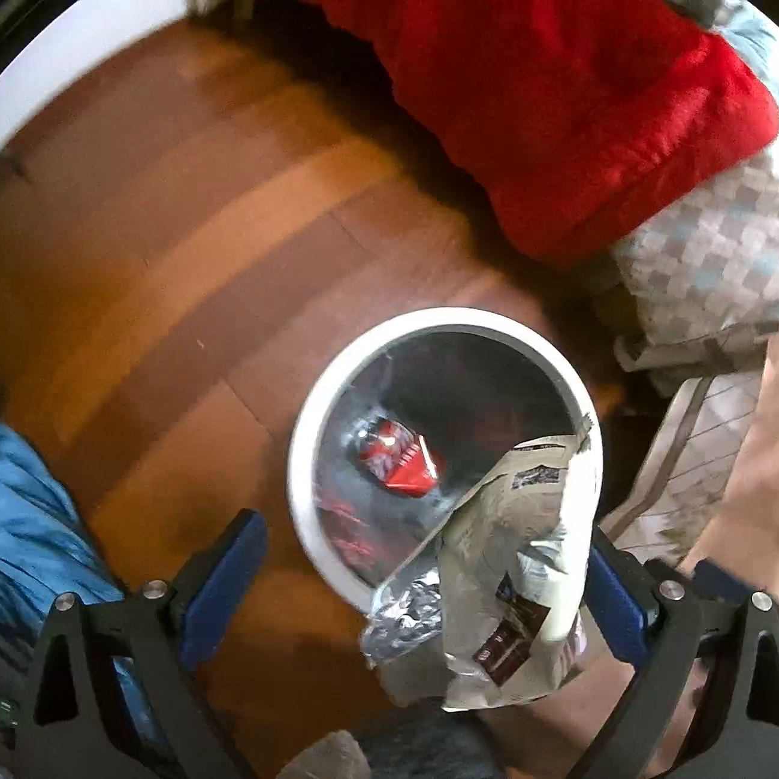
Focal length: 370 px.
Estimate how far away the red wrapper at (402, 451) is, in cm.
43.8
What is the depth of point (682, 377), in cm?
49.8
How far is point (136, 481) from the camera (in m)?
0.41
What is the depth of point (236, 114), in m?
0.48
